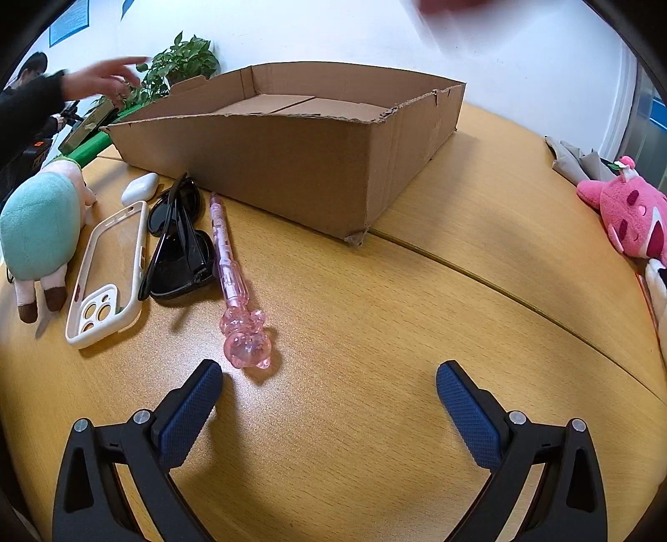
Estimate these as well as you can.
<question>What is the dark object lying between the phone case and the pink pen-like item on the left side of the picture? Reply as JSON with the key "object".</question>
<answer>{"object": "sunglasses"}</answer>
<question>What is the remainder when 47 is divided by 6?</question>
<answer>The remainder is 5.</answer>
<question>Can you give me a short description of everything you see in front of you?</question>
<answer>An open cardboard box sits on a light wooden table, with a plush toy, a clear phone case with a pale frame, sunglasses and a pink pen-like item to its left. More soft toys are at the right edge, and a person's hand reaches in from the left near a leafy green plant. Your two gripper jaws show at the bottom.</answer>
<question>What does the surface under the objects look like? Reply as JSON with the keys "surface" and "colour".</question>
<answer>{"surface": "wooden table", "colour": "light brown"}</answer>
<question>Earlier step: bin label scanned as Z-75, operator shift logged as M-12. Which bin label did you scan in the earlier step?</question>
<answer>The bin label scanned was Z-75.</answer>
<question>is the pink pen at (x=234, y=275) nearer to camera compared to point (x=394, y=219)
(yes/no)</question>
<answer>Yes.</answer>
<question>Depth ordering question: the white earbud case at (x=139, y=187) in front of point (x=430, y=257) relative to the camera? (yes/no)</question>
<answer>No.</answer>
